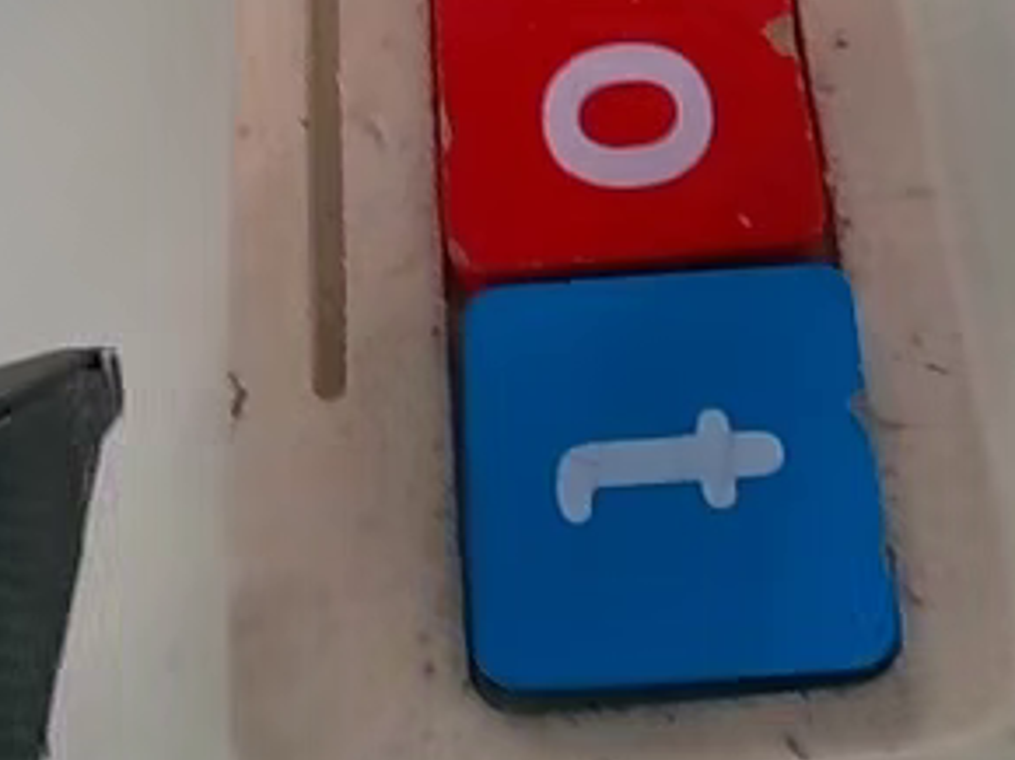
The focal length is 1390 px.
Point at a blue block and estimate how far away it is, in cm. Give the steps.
Pixel: (666, 453)
Endpoints: (656, 279), (689, 691)
Apparent span = sqrt((689 - 656)^2 + (691 - 279)^2) = 413 px
Physical span: about 3.1 cm
Depth = focal length * physical span / apparent span = 1390 * 3.1 / 413 = 10.4 cm
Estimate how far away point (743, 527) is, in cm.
10.1
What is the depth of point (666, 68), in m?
0.115
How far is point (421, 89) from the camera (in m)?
0.132
